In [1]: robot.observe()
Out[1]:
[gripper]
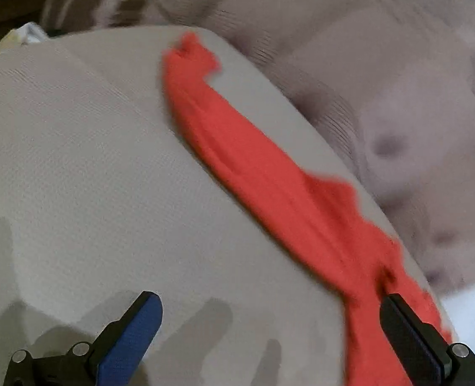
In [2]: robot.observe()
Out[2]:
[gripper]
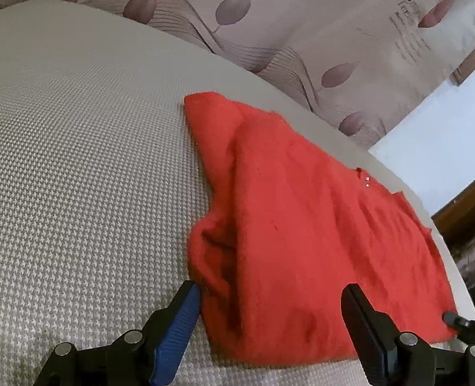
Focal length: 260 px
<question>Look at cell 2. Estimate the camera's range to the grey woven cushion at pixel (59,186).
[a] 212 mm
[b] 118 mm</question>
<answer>[b] 118 mm</answer>
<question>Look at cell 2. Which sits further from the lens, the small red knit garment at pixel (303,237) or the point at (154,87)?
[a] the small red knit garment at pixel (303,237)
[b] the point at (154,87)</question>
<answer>[b] the point at (154,87)</answer>
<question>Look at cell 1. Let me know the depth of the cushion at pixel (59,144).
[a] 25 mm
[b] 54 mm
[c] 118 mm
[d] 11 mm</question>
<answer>[c] 118 mm</answer>
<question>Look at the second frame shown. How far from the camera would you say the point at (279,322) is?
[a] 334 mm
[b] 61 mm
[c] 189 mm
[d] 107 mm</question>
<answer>[d] 107 mm</answer>
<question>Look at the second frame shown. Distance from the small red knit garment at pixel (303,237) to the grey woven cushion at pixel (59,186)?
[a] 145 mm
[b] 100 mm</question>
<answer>[a] 145 mm</answer>
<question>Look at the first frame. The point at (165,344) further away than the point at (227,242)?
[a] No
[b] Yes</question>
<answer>[a] No</answer>
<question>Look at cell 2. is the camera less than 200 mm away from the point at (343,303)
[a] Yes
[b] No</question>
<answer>[a] Yes</answer>
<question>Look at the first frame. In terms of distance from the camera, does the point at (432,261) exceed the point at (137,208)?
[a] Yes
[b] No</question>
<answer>[a] Yes</answer>
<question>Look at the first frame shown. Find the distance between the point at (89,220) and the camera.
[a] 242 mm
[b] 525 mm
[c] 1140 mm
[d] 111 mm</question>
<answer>[d] 111 mm</answer>
